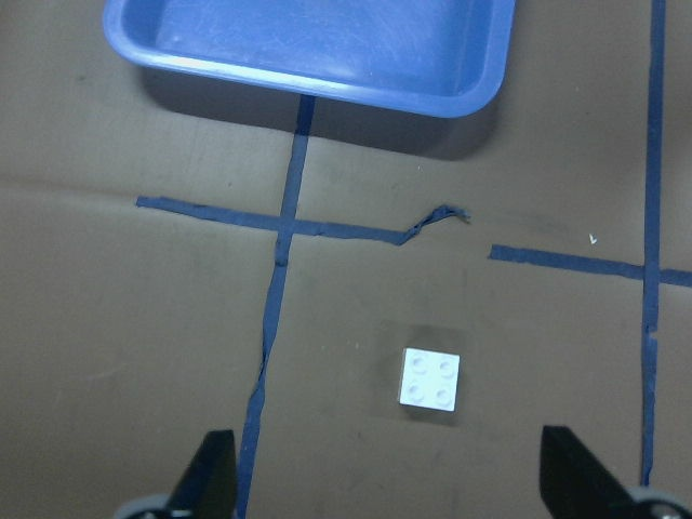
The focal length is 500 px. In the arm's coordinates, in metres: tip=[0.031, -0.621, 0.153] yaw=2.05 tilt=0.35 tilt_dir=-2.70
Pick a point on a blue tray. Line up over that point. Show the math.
Blue tray: at (422, 56)
Where the gripper would land: (366, 412)
Offset right in the picture: about 0.045 m
Offset up in the picture: about 0.239 m
Picture right, in the arm's axes = (cos(yaw), sin(yaw)) = (cos(2.05), sin(2.05)) = (-0.461, 0.887)
Picture up, in the arm's axes = (-sin(yaw), cos(yaw)) = (-0.887, -0.461)
Move = offset right * picture right + offset up * picture up = 0.045 * (-0.461, 0.887) + 0.239 * (-0.887, -0.461) = (-0.233, -0.070) m
Goal = tip + move = (0.031, -0.621) + (-0.233, -0.070) = (-0.202, -0.691) m
Distance to move = sqrt((-0.233)^2 + (-0.070)^2) = 0.243 m
Lined up before moving (within 0.02 m)? 0.243 >= 0.02, so no
